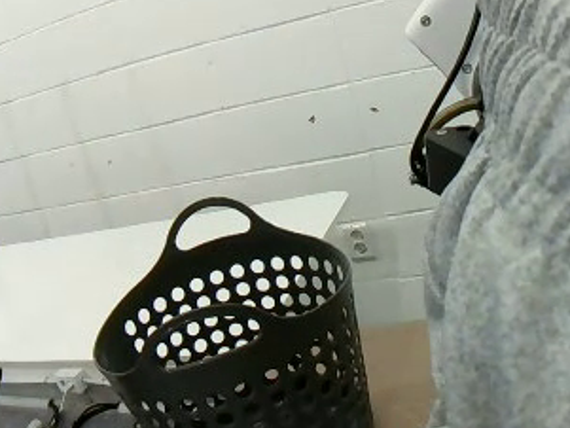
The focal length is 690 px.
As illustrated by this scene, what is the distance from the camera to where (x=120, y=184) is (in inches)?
77.85

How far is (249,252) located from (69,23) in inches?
54.23

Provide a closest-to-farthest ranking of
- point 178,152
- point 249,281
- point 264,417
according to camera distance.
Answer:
point 264,417
point 249,281
point 178,152

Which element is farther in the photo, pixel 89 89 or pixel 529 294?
pixel 89 89

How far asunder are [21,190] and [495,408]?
87.25 inches

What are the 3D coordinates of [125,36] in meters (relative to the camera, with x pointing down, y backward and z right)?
(-0.471, -1.791, -0.442)

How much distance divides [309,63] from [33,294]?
33.67 inches

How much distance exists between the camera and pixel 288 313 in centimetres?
72.4

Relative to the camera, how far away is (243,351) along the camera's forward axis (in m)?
0.487

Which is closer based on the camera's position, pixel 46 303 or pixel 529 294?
pixel 529 294

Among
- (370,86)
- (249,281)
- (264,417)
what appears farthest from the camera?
(370,86)

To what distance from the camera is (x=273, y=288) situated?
0.718m

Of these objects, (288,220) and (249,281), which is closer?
(249,281)

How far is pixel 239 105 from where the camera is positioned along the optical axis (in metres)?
1.765

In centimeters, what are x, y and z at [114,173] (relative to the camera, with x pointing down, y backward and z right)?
(-11.4, -197.0, -50.3)

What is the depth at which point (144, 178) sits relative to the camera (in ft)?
6.370

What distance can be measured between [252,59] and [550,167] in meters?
1.675

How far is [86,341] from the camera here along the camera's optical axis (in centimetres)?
105.7

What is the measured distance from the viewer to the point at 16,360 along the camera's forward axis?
1068 millimetres

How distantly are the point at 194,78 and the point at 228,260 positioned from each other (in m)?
1.145

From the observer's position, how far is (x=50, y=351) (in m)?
1.061

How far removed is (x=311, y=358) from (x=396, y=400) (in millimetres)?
220

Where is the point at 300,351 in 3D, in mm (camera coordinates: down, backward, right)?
(104, -515, 10)
